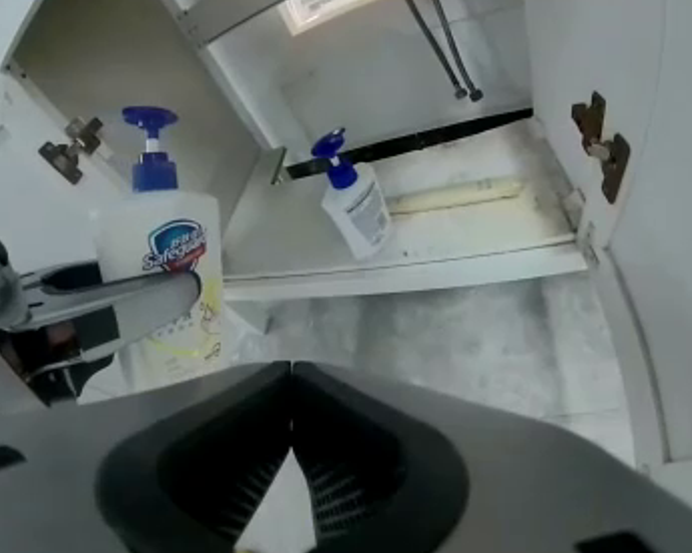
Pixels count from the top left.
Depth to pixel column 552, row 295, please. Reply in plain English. From where the picture was taken, pixel column 552, row 295 is about 49.9 cm away.
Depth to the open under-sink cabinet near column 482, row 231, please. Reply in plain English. From where the picture was taken, the open under-sink cabinet near column 482, row 231 is about 36.8 cm away.
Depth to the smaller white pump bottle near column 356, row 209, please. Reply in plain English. From where the picture was taken, the smaller white pump bottle near column 356, row 209 is about 33.9 cm away.
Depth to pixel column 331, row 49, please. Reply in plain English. From where the picture was taken, pixel column 331, row 49 is about 52.8 cm away.
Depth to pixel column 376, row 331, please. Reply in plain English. From where the picture was taken, pixel column 376, row 331 is about 59.4 cm away.
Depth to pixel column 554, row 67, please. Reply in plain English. From where the picture was taken, pixel column 554, row 67 is about 27.9 cm away.
